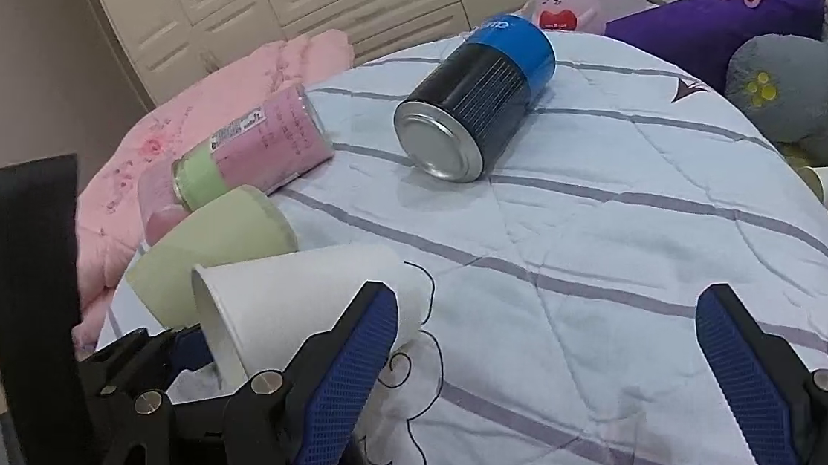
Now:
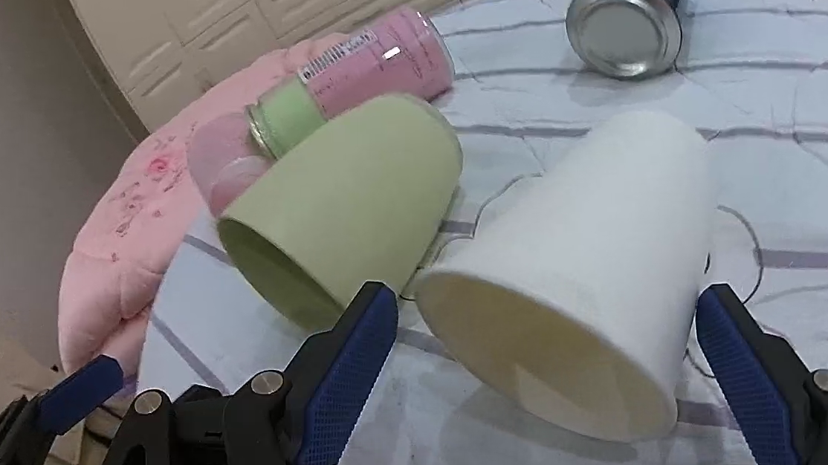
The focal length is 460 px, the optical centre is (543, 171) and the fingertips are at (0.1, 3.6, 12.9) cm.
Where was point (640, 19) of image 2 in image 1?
[441, 139]
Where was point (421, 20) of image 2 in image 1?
[301, 99]
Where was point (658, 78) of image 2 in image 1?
[469, 185]
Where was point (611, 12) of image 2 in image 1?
[418, 128]
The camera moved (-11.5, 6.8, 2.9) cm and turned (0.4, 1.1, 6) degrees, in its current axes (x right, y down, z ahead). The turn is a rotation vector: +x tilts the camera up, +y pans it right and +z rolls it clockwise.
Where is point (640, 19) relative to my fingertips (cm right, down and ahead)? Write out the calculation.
Match in image 1: (441, 139)
Lens distortion: small
With the camera's turn undone = (441, 139) rotated by (-0.4, -1.1, -6) degrees = (429, 153)
Parallax in x = 429 - 640 = -211 px
Pixels from centre = 429 - 543 = -114 px
Depth = (focal length × move right - pixels from centre × move ahead) / parallax = (460 × (-11.5) - (-114) × 2.9) / (-211) = (-5290 - (-330.6)) / (-211) = -4959.4 / (-211) = 23.5 cm
Right of the camera ≈ 5.2 cm
Down from the camera ≈ -8.2 cm
From the fingertips = (right, down, depth) - fingertips = (5.2, -8.2, 23.5) - (0.1, 3.6, 12.9) = (5.1, -11.8, 10.6) cm
Between the fingers? no
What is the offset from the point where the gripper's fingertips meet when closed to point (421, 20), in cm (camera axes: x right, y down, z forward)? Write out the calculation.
Match in image 1: (301, 99)
Lens distortion: too large to triangulate
Depth by eye ≈ 27.5 cm
Right of the camera ≈ -7.8 cm
Down from the camera ≈ -9.6 cm
From the fingertips = (right, down, depth) - fingertips = (-7.8, -9.6, 27.5) - (0.1, 3.6, 12.9) = (-7.9, -13.2, 14.6) cm
Between the fingers? no
